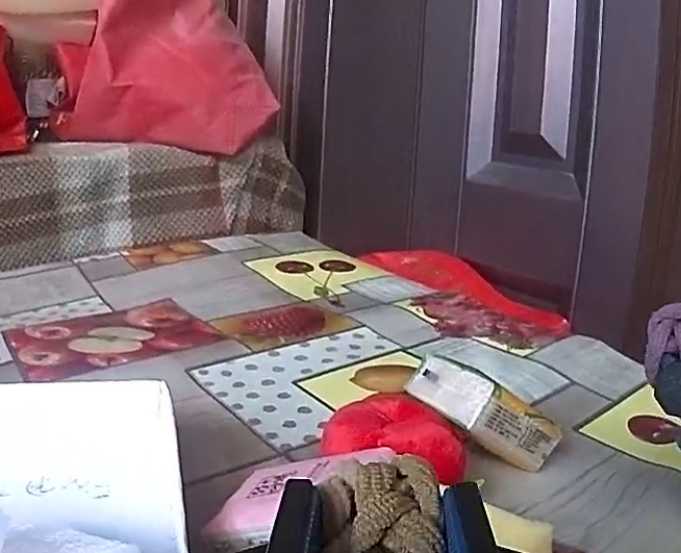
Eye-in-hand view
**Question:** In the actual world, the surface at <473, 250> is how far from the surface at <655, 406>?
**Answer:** 22.3 inches

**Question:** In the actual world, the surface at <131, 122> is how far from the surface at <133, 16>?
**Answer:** 5.6 inches

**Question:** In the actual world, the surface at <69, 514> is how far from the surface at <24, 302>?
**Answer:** 13.6 inches

